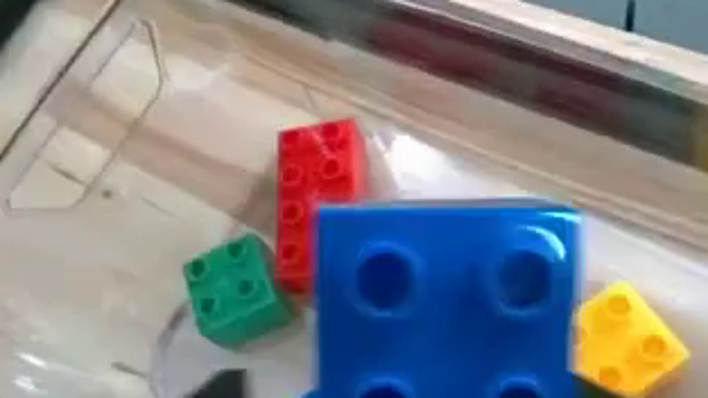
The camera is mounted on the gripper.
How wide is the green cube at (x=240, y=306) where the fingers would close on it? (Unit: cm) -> 3.3 centimetres
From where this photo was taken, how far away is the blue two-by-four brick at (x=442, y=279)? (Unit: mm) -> 88 millimetres
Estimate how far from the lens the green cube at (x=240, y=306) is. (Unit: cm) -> 28.1 centimetres
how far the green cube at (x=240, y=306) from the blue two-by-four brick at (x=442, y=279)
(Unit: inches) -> 7.8 inches
